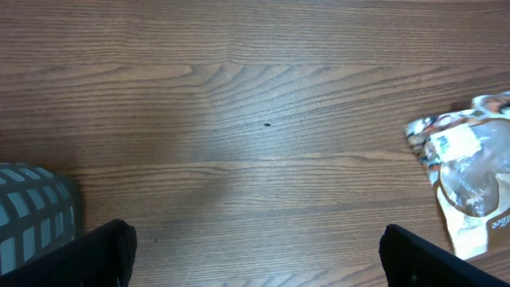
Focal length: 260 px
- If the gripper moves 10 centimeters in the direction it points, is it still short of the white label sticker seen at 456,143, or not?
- yes
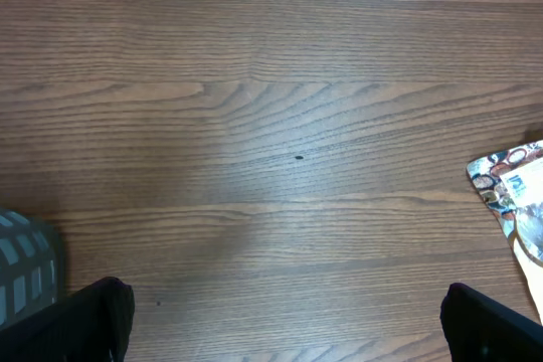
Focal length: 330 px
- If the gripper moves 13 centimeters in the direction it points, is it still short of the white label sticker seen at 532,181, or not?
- yes
